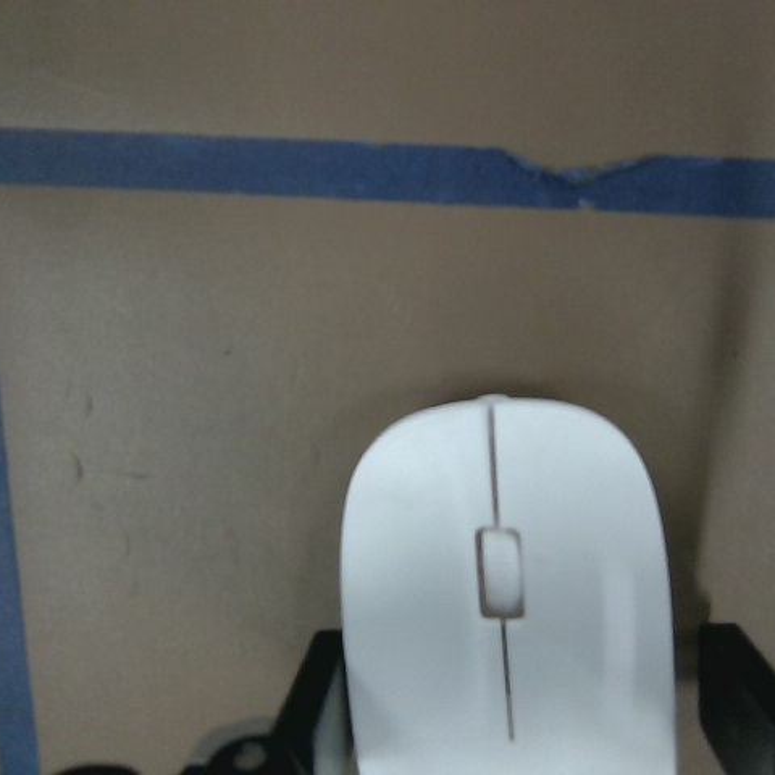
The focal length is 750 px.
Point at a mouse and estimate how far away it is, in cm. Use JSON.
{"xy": [506, 580], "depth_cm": 12.7}
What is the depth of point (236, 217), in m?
0.137
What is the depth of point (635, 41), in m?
0.126
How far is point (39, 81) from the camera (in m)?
0.134
